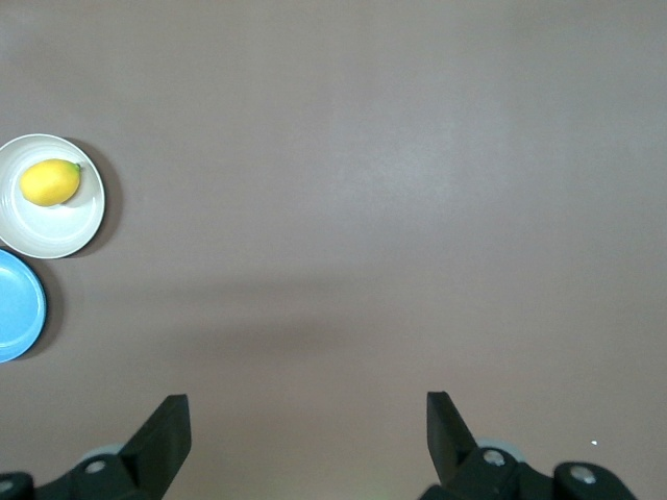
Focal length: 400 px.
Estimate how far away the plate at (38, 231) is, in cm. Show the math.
Actual size ≈ 19.7 cm
Edge pixels: (52, 135), (52, 257)
Size in the image = 257 - 135 = 122 px
Depth = focal length * actual size / size in the image = 400 * 19.7 / 122 = 64.6 cm
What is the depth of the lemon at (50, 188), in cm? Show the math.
Actual size ≈ 7.0 cm
Edge pixels: (50, 159), (50, 205)
Size in the image = 205 - 159 = 46 px
Depth = focal length * actual size / size in the image = 400 * 7.0 / 46 = 60.9 cm
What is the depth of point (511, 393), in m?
0.67
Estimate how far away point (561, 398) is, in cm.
66.6
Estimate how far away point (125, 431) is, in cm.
70.0
